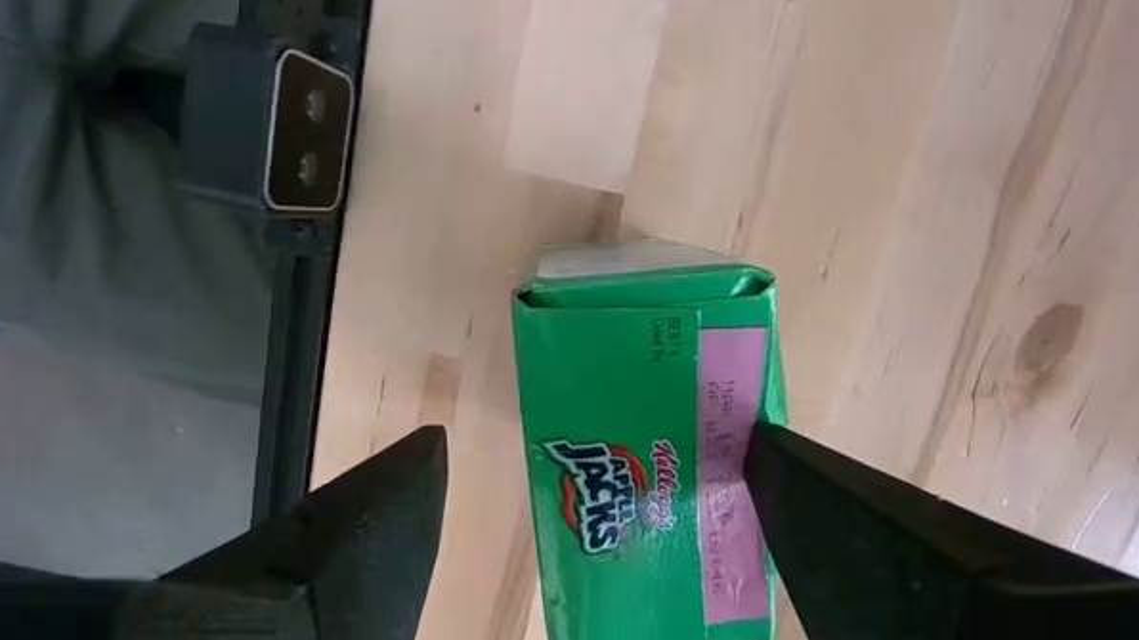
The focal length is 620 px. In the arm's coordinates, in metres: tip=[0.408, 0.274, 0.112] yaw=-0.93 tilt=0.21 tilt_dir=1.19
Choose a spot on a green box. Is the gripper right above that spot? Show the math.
Green box: at (652, 381)
Going straight down, the gripper lands at: (607, 449)
Gap right in the picture ≈ 0.007 m
Gap up in the picture ≈ 0.013 m
Picture right, in the arm's axes = (cos(yaw), sin(yaw)) = (cos(-0.93), sin(-0.93)) = (0.598, -0.802)
Picture up, in the arm's axes = (-sin(yaw), cos(yaw)) = (0.802, 0.598)
Move = gap right × picture right + gap up × picture up = 0.007 × (0.598, -0.802) + 0.013 × (0.802, 0.598) = (0.015, 0.002) m
Goal = tip + move = (0.408, 0.274) + (0.015, 0.002) = (0.423, 0.276) m
Length of the move = √(0.015² + 0.002²) = 0.015 m
Lined up (within 0.02 m)? 0.015 < 0.02, so yes
